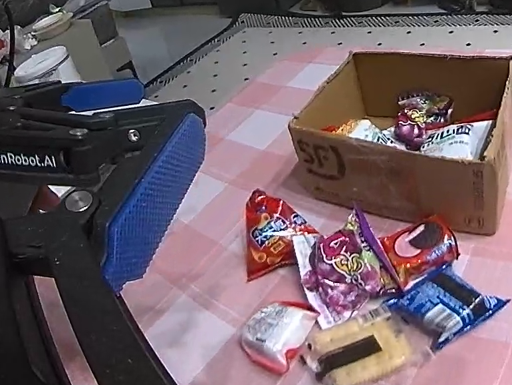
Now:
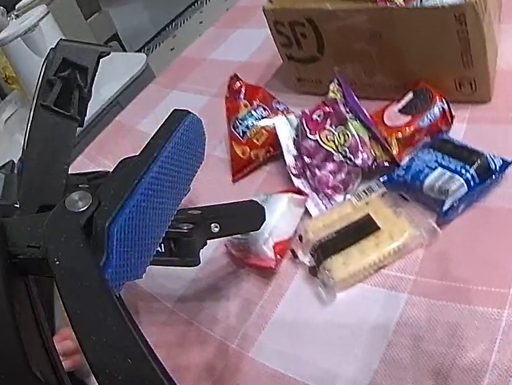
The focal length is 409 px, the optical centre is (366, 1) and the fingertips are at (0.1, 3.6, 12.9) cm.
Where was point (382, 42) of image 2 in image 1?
[400, 178]
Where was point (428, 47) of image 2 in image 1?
[444, 189]
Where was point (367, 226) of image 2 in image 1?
[371, 346]
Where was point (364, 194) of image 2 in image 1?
[370, 316]
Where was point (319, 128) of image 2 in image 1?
[335, 254]
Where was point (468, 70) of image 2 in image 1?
[478, 210]
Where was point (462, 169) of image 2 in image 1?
[460, 308]
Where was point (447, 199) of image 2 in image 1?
[444, 333]
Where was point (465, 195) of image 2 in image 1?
[460, 330]
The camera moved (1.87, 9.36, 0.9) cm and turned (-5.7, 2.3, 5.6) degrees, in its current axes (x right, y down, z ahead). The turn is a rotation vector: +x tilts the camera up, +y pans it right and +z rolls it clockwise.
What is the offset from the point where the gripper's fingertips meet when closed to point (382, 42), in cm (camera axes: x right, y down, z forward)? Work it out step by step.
Same point in image 1: (400, 178)
Lens distortion: too large to triangulate
Depth ≈ 38.0 cm
Right of the camera = (x - centre x) * depth / focal length = (382 - 366) * 38.0 / 409 = 1.5 cm
Down from the camera = (y - centre y) * depth / focal length = (42 - 1) * 38.0 / 409 = 3.8 cm
Offset = (right, down, depth) - fingertips = (1.5, 3.8, 38.0) - (0.1, 3.6, 12.9) = (1.4, 0.2, 25.1) cm
Between the fingers? no
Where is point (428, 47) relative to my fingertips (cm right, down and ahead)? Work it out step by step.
Same point in image 1: (444, 189)
Lens distortion: too large to triangulate
Depth ≈ 36.2 cm
Right of the camera = (x - centre x) * depth / focal length = (428 - 366) * 36.2 / 409 = 5.5 cm
Down from the camera = (y - centre y) * depth / focal length = (47 - 1) * 36.2 / 409 = 4.1 cm
Offset = (right, down, depth) - fingertips = (5.5, 4.1, 36.2) - (0.1, 3.6, 12.9) = (5.4, 0.5, 23.3) cm
Between the fingers? no
